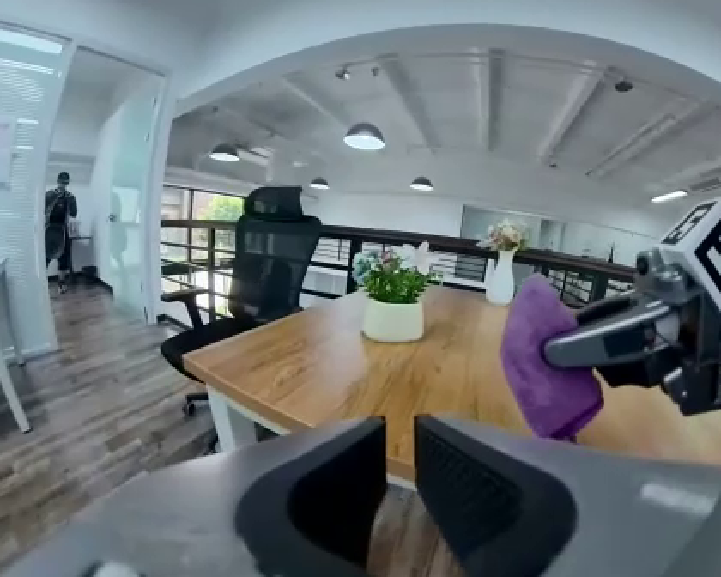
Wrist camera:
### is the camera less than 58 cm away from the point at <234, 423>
yes

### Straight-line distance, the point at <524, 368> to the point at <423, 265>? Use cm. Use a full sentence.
As the crow flies, the point at <524, 368> to the point at <423, 265> is 32.6 cm.

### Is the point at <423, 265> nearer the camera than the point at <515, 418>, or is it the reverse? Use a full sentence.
In this photo, of the point at <423, 265> and the point at <515, 418>, the one closer to the camera is the point at <515, 418>.

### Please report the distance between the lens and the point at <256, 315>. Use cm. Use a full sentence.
As far as I can tell, the point at <256, 315> is 131.8 cm from the camera.

